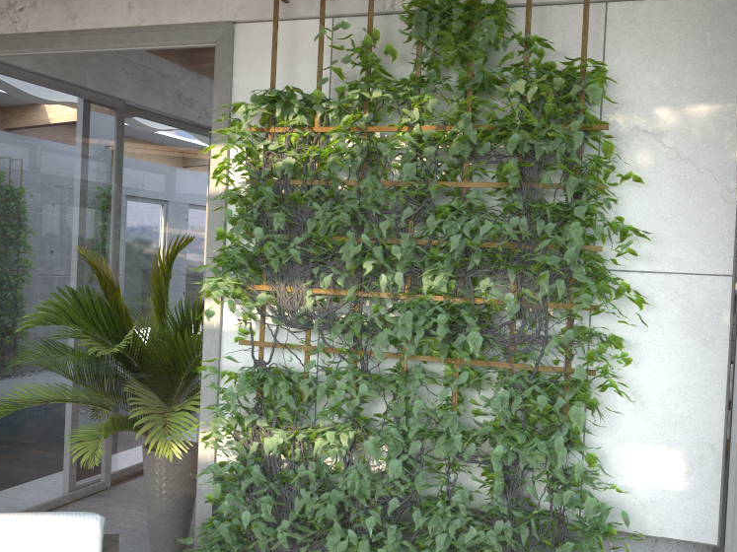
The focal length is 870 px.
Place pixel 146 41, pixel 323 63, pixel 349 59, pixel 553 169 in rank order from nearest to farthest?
pixel 553 169 → pixel 349 59 → pixel 323 63 → pixel 146 41

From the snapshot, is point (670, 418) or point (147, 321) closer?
point (670, 418)

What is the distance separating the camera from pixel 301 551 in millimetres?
3414

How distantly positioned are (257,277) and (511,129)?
3.79 feet

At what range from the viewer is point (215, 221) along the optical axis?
3.69 m

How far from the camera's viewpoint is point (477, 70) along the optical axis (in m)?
3.34

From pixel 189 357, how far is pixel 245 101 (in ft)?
3.69

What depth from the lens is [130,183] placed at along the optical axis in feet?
12.7

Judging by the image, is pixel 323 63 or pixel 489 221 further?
pixel 323 63

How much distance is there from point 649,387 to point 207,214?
6.29ft

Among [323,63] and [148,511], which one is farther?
[148,511]

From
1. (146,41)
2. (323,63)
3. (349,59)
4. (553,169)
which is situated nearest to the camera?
(553,169)

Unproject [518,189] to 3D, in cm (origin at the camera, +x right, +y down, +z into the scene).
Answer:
(54, -31, 315)

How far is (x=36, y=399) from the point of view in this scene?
4.05 m

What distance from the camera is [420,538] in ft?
10.8

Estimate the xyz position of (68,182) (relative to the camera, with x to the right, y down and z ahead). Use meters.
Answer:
(-1.38, -0.43, 3.99)

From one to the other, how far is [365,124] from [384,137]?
0.55ft

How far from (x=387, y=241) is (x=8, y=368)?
2.03 metres

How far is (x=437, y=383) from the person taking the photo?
3.28m

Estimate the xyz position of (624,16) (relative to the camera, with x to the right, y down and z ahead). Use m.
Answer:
(0.91, -0.93, 3.16)

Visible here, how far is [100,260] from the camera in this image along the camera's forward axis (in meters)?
3.93

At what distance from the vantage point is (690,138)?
10.1ft

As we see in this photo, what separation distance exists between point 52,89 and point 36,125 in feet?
0.62
